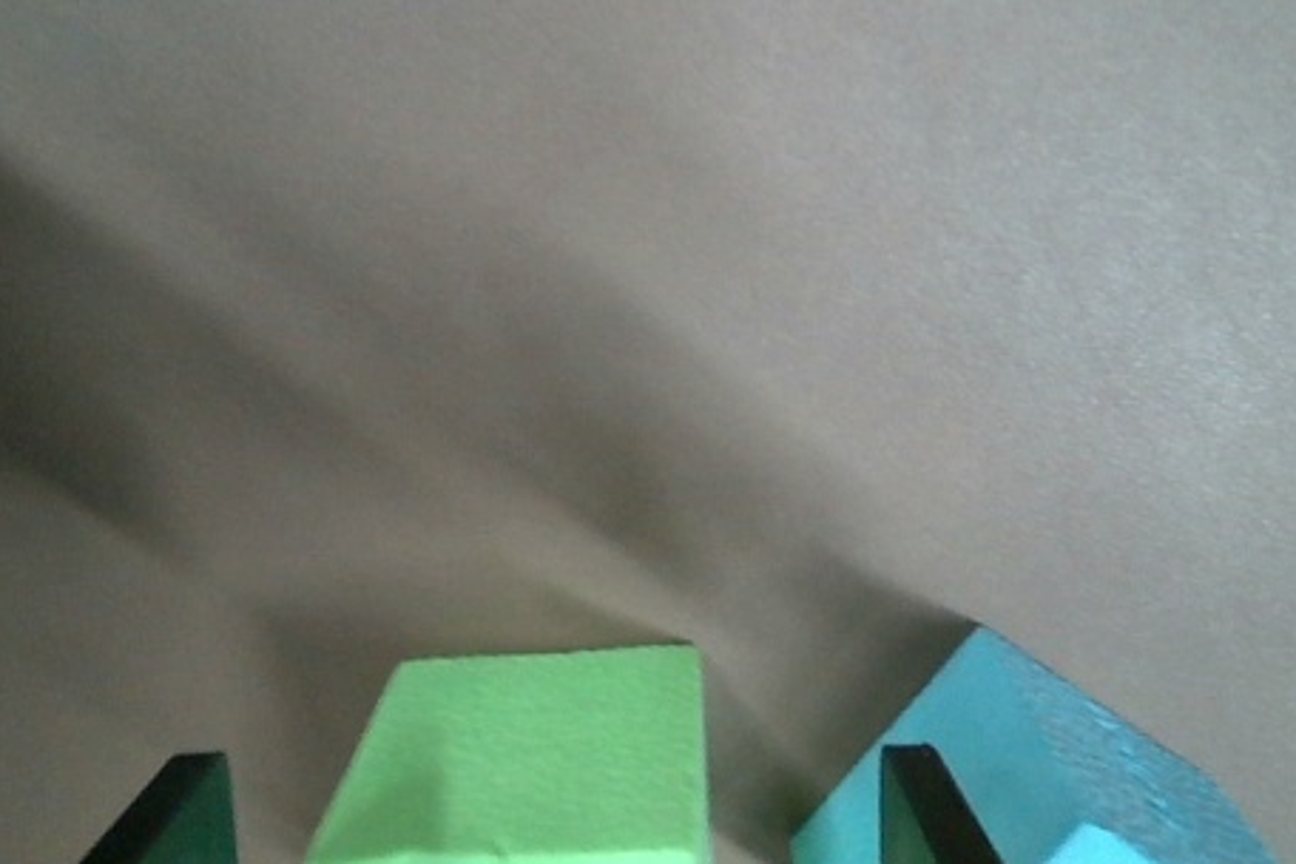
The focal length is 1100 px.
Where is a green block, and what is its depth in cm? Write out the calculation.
Pixel: (524, 825)
Opposite edges: (314, 842), (711, 842)
Span in the image = 711 - 314 = 397 px
Actual span ~ 6.1 cm
Depth = focal length * actual span / span in the image = 1100 * 6.1 / 397 = 16.9 cm
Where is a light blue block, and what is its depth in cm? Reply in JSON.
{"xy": [1081, 814], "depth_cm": 15.7}
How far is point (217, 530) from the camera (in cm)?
21.4
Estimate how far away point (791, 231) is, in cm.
19.4
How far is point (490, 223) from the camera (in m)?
0.197
